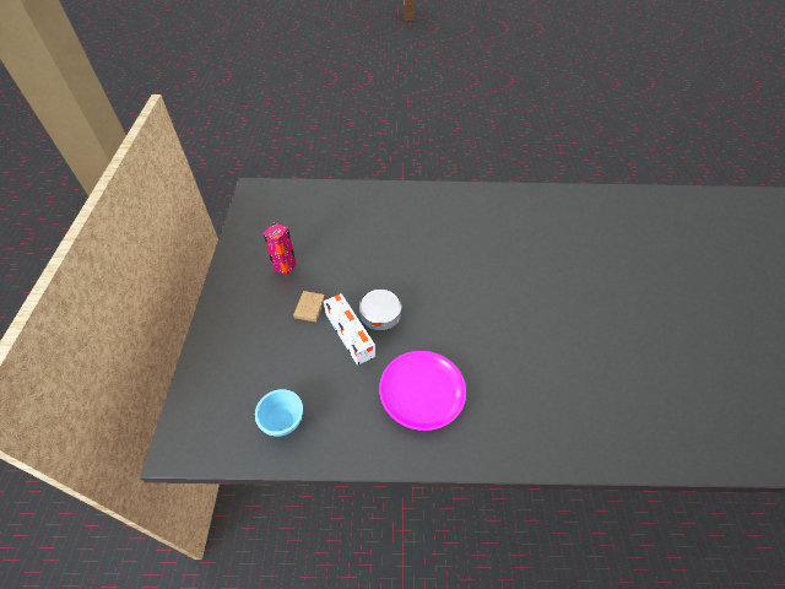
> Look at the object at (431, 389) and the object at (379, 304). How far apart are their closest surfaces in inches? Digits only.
2.8
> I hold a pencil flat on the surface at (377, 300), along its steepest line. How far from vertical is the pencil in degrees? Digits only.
90
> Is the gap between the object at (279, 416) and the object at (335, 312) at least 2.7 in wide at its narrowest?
Yes
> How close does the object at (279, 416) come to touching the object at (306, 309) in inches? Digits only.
6.9
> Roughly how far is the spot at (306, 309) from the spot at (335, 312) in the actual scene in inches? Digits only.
3.1
